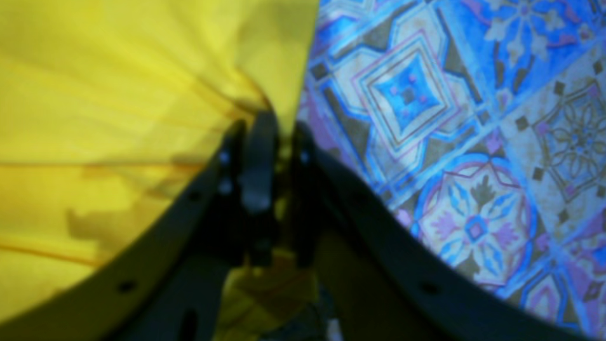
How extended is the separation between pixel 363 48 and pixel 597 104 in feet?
0.545

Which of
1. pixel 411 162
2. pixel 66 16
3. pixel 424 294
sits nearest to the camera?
pixel 424 294

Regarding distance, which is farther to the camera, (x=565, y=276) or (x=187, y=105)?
(x=565, y=276)

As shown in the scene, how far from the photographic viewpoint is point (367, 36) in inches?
7.17

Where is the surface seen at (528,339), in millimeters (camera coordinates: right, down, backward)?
(31, 23, -50)

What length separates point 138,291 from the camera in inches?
2.19

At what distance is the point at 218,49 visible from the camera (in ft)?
0.427

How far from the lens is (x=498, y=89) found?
21.0 cm

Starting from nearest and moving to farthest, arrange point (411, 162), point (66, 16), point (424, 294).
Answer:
point (424, 294), point (66, 16), point (411, 162)

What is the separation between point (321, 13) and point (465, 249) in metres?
0.154

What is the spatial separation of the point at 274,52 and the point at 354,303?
95 millimetres

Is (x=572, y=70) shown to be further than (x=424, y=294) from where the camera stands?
Yes

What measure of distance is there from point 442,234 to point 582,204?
105 millimetres

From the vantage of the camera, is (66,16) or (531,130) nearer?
(66,16)

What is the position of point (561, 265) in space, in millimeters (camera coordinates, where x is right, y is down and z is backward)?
(163, 60, -233)

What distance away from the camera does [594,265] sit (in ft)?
0.797

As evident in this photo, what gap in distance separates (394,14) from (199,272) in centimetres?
16.7

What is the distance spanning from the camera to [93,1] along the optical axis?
0.388ft

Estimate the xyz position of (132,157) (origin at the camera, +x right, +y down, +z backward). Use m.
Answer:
(-0.065, -0.005, -0.128)

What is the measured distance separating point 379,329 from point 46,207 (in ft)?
0.412

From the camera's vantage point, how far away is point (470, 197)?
208mm

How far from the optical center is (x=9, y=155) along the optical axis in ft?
0.384

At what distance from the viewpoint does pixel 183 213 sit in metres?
0.078
